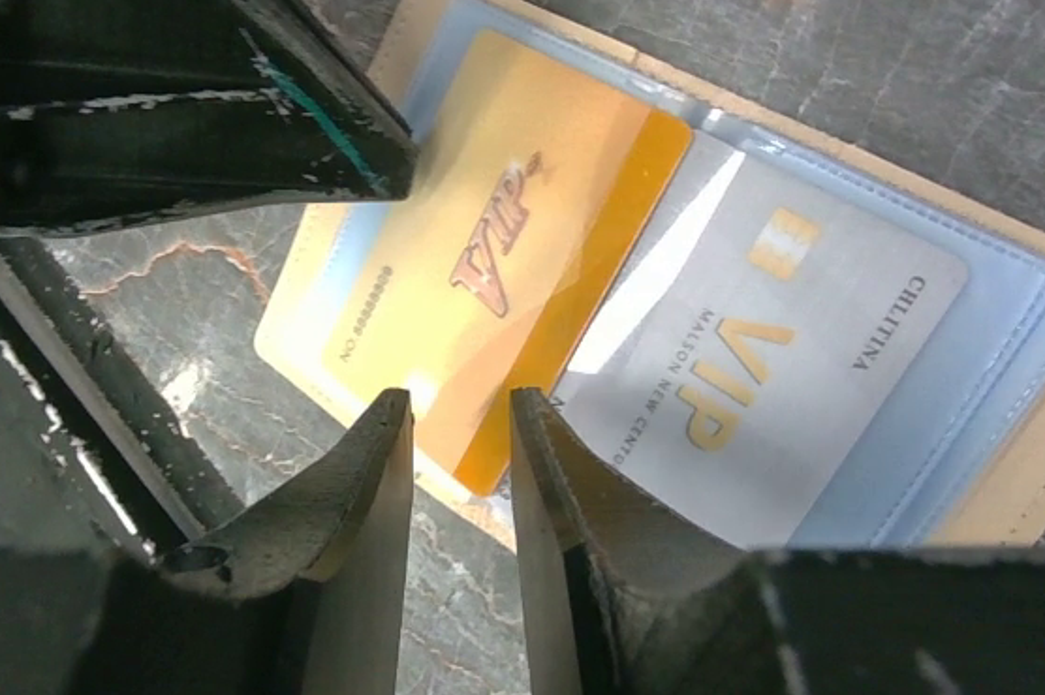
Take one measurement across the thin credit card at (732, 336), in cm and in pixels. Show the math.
Actual size ~ 5.2 cm
Edge pixels: (622, 274), (872, 415)
Size in the image = sqrt((872 - 622)**2 + (415 - 274)**2) = 287 px
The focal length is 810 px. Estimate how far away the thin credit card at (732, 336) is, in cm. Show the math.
Depth = focal length * actual size / size in the image = 810 * 5.2 / 287 = 14.7 cm
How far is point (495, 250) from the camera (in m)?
0.178
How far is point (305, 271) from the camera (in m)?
0.200
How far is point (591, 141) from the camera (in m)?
0.166
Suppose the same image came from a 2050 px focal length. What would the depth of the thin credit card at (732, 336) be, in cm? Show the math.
Depth = focal length * actual size / size in the image = 2050 * 5.2 / 287 = 37.1 cm
